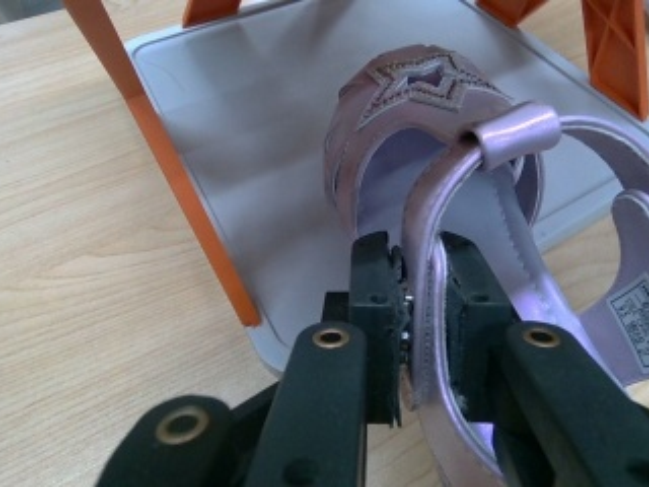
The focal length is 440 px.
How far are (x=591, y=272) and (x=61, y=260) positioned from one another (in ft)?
0.81

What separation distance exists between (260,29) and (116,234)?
0.17 meters

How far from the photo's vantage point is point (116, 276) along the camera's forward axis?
210mm

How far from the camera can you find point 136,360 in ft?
0.61

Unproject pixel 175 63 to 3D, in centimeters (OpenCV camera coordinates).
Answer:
(-9.3, -11.3, 28.7)

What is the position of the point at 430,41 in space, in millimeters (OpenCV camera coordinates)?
(71, -134, 285)

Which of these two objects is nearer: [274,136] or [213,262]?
[213,262]

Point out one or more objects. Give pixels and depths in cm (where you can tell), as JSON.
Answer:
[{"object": "lilac sandal", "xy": [463, 191]}, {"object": "orange post", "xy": [163, 153], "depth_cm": 15.3}]

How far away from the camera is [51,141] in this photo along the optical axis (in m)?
0.27

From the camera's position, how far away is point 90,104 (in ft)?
0.93

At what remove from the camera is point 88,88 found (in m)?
0.29

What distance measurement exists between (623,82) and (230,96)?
224mm

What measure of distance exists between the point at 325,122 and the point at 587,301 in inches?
6.35

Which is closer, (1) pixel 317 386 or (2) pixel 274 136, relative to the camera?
(1) pixel 317 386

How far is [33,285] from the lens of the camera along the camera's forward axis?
212mm

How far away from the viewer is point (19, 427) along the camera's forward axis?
0.18 m

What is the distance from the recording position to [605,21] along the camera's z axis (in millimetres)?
222

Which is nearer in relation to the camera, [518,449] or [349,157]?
[518,449]
